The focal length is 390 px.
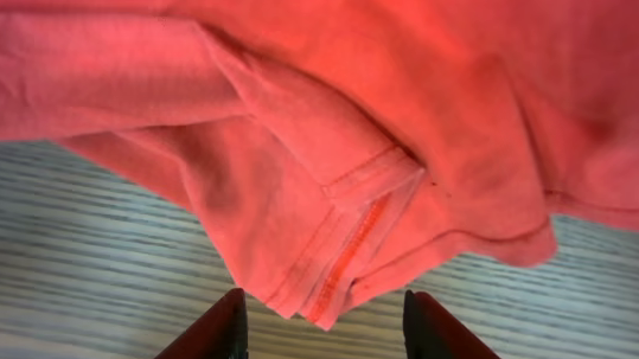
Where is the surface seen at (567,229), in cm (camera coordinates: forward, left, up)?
(18.6, -12.3, -2.5)

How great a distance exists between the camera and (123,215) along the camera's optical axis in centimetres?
20.4

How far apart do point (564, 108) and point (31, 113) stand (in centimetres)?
23.4

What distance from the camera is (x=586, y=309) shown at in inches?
8.01

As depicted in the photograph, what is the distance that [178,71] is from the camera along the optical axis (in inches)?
6.57

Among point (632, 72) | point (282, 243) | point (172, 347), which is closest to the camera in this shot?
point (172, 347)

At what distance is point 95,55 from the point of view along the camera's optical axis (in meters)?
0.17

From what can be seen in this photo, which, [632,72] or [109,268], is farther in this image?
[109,268]

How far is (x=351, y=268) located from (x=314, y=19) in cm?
12.2

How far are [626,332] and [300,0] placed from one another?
0.24 meters

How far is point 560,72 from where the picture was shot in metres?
0.15

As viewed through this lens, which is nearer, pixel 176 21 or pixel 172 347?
pixel 172 347

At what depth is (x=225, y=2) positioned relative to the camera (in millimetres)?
159

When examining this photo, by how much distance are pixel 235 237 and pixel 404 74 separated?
0.11m

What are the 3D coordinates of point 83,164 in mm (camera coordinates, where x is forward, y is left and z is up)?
(194, 117, 8)

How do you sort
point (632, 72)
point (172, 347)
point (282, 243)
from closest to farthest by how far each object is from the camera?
1. point (172, 347)
2. point (632, 72)
3. point (282, 243)

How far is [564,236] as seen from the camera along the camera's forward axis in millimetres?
188

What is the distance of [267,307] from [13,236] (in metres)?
0.14

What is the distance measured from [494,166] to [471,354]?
121 mm

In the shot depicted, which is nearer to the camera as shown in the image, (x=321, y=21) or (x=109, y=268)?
(x=321, y=21)

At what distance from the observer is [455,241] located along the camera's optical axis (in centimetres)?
18.7

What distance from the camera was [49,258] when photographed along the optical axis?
21.8 cm

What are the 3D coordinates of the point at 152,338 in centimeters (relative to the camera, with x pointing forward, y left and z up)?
(23.5, 9.9, -9.5)
